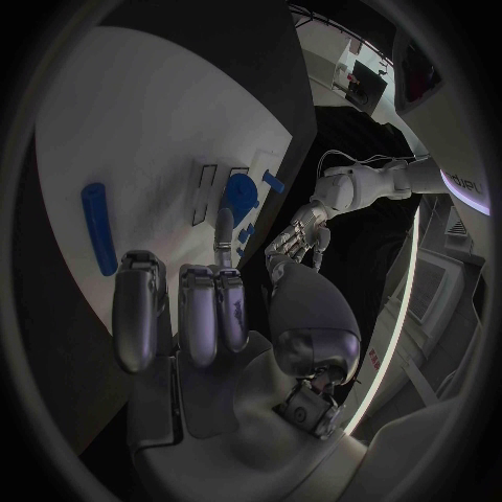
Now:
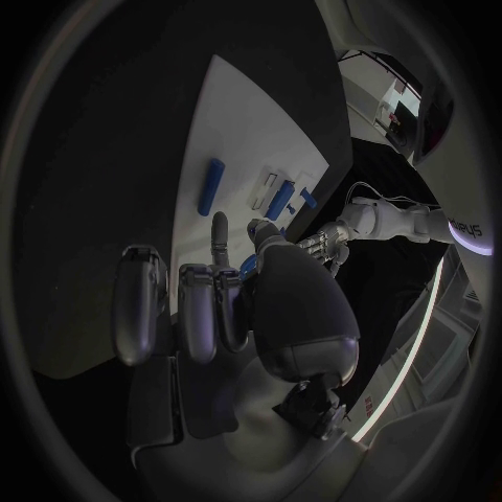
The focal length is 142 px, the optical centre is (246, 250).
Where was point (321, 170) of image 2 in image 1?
[284, 145]
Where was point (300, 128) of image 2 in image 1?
[242, 91]
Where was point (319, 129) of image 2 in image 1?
[272, 91]
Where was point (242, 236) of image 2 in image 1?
[195, 258]
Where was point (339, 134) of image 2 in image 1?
[299, 97]
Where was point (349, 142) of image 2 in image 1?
[312, 107]
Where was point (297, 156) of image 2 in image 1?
[246, 133]
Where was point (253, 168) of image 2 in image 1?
[175, 172]
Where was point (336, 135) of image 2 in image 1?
[296, 99]
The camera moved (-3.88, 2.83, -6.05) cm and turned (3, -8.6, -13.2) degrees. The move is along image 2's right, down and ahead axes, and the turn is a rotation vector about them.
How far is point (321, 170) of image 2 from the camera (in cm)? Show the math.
In image 1: (284, 145)
Lens distortion: too large to triangulate
Depth ≈ 32.9 cm
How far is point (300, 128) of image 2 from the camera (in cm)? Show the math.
In image 1: (242, 91)
Lens distortion: too large to triangulate
Depth ≈ 17.0 cm
